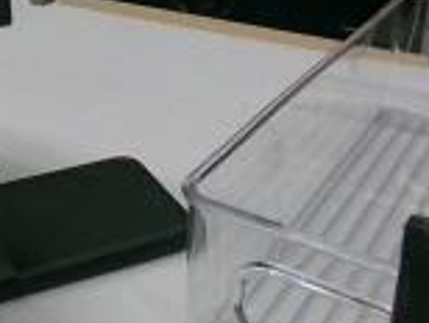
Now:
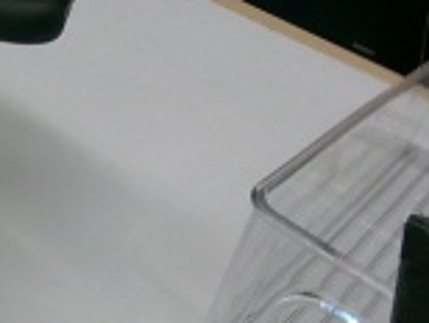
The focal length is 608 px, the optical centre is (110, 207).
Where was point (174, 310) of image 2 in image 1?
[165, 314]
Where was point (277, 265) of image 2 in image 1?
[222, 244]
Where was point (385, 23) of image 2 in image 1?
[369, 0]
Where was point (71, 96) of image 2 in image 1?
[46, 143]
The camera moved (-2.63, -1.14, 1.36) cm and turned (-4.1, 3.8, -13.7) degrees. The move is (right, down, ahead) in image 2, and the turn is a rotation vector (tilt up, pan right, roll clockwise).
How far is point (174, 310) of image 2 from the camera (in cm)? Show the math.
In image 1: (165, 314)
Lens distortion: small
Corrected for the turn = (165, 314) rotated by (4.1, -3.8, 13.7) degrees = (103, 275)
Parallax in x = 103 - 174 = -71 px
Pixels from centre = 103 - 110 = -7 px
Depth = (focal length * move right - pixels from centre * move ahead) / parallax = (608 * (-2.63) - (-7) * 1.36) / (-71) = (-1599.04 - (-9.52)) / (-71) = -1589.52 / (-71) = 22.4 cm
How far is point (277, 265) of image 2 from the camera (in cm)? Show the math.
In image 1: (222, 244)
Lens distortion: small
Corrected for the turn = (222, 244) rotated by (4.1, -3.8, 13.7) degrees = (174, 221)
Parallax in x = 174 - 277 = -103 px
Pixels from centre = 174 - 110 = 64 px
Depth = (focal length * move right - pixels from centre * move ahead) / parallax = (608 * (-2.63) - 64 * 1.36) / (-103) = (-1599.04 - 87.04) / (-103) = -1686.08 / (-103) = 16.4 cm
